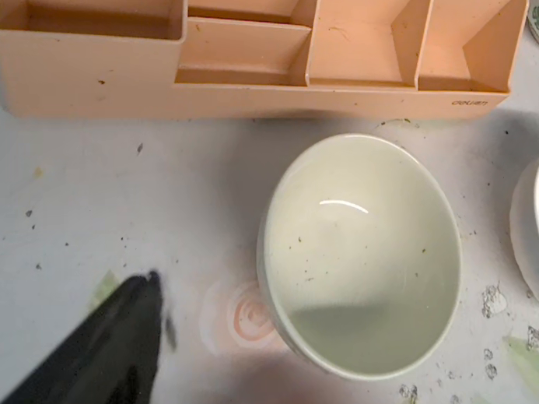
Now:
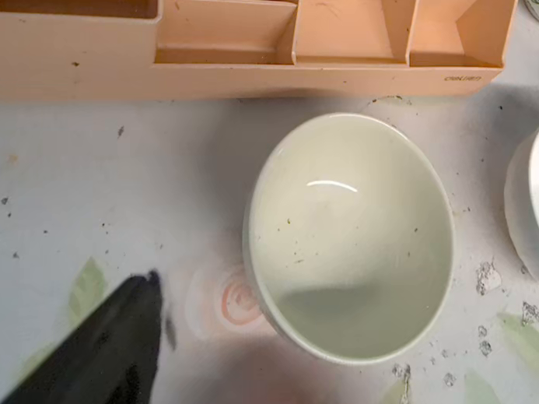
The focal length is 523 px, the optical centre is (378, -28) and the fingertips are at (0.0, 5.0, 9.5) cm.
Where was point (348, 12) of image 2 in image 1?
[359, 36]
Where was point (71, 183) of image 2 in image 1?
[93, 197]
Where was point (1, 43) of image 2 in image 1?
[35, 61]
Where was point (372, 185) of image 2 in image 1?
[381, 206]
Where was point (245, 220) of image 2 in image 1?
[259, 237]
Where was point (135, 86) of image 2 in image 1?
[156, 104]
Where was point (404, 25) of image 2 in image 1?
[413, 50]
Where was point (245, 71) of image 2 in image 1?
[260, 91]
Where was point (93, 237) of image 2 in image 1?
[112, 250]
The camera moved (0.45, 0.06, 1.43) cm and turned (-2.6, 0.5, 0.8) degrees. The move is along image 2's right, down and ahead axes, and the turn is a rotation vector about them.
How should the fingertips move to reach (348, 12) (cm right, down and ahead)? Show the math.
Match in image 1: (359, 36)
Lens distortion: small
Without the rotation = (359, 36) rotated by (2.6, -0.5, -0.8) degrees = (355, 12)
Disparity in x = 355 - 348 = 7 px, too small to triangulate
Estimated depth ≈ 36.3 cm
Right of the camera ≈ -2.1 cm
Down from the camera ≈ 2.6 cm
Offset = (right, down, depth) - fingertips = (-2.1, 2.6, 36.3) - (0.0, 5.0, 9.5) = (-2.1, -2.4, 26.8) cm
Between the fingers? no
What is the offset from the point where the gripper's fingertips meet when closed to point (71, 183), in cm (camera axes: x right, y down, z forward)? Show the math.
Match in image 1: (93, 197)
Lens distortion: small
Without the rotation = (93, 197) rotated by (2.6, -0.5, -0.8) degrees = (95, 174)
Disparity in x = 95 - 71 = 24 px
Pixels from centre = 95 - 378 = -283 px
Depth = (focal length × move right - pixels from centre × move ahead) / disparity = (523 × 0.45 - (-283) × 1.43) / 24 = (235.35 - (-404.69)) / 24 = 640.04 / 24 = 26.7 cm
Right of the camera ≈ -15.6 cm
Down from the camera ≈ 10.0 cm
Offset = (right, down, depth) - fingertips = (-15.6, 10.0, 26.7) - (0.0, 5.0, 9.5) = (-15.6, 5.0, 17.2) cm
Between the fingers? no
